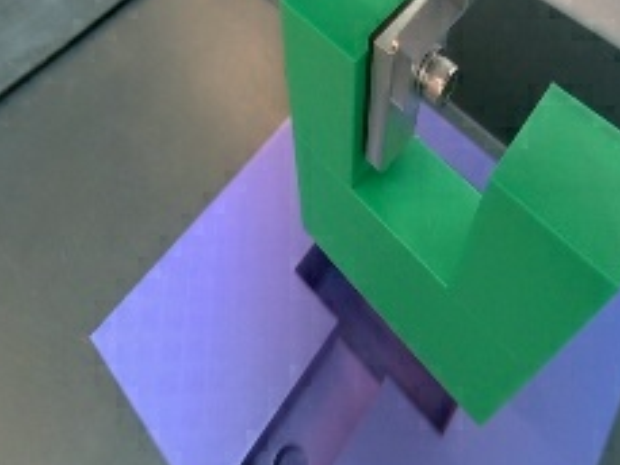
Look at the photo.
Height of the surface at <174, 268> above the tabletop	53 millimeters
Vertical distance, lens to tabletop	282 millimeters
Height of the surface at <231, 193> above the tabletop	53 millimeters
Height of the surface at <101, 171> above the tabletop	0 millimeters
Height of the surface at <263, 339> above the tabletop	53 millimeters
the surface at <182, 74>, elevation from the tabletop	0 millimeters
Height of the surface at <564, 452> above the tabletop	53 millimeters
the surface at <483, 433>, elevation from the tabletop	53 millimeters
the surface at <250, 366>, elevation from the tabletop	53 millimeters
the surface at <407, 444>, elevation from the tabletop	53 millimeters
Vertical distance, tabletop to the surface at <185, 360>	54 millimeters
